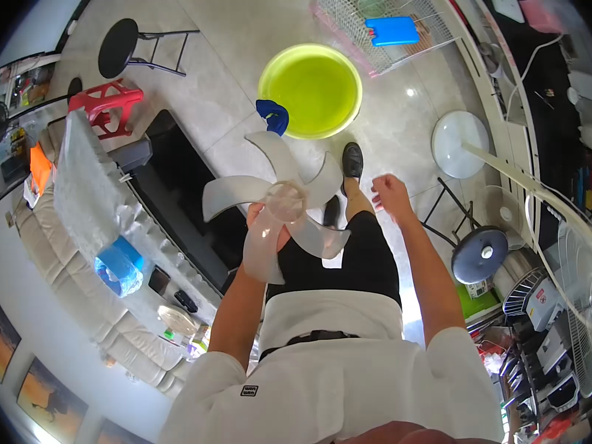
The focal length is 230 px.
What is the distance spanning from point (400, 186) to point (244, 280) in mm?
402

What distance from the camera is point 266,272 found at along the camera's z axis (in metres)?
0.450

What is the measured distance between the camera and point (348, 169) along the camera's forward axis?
1.074 metres

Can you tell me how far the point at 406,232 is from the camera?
0.447 m

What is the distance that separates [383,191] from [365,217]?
322 millimetres

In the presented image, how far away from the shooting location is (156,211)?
1.700 meters

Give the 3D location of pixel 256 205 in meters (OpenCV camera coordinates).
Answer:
(-0.082, -0.035, 0.464)

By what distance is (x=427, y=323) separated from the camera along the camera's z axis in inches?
13.86

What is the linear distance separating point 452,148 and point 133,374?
315.5 cm

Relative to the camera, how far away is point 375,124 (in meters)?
0.976

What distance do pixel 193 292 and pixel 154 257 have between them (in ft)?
0.645

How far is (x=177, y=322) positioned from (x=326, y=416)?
90.0 centimetres

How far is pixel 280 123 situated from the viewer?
29.99 inches

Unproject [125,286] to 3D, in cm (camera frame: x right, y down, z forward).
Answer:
(-62.3, 22.4, 63.5)

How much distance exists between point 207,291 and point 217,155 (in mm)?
745

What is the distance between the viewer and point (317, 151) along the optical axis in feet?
3.597

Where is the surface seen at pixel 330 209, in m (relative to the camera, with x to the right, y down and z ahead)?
(0.181, -0.065, 1.195)

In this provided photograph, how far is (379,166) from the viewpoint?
1.059m
